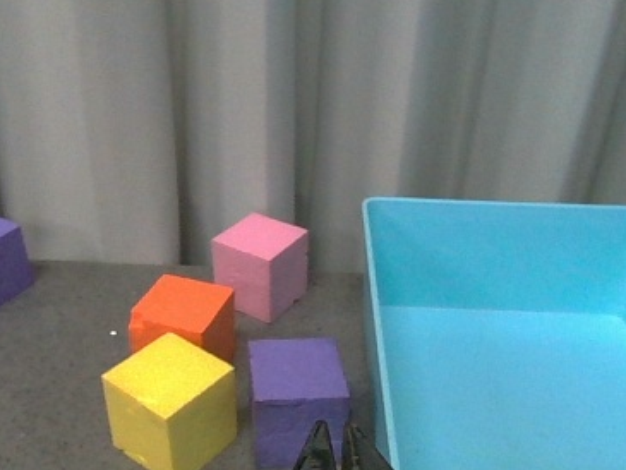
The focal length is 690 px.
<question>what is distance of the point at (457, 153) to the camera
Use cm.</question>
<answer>It's about 66.3 centimetres away.</answer>
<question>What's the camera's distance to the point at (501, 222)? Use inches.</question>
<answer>About 22.4 inches.</answer>
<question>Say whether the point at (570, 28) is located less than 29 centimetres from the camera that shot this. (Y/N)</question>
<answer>N</answer>
